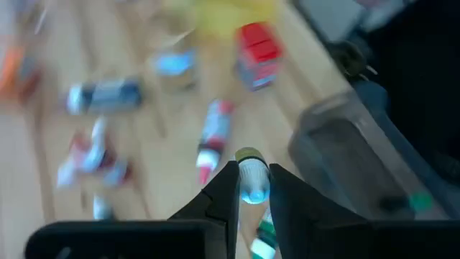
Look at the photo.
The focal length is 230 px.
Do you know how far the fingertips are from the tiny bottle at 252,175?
About 0.1 inches.
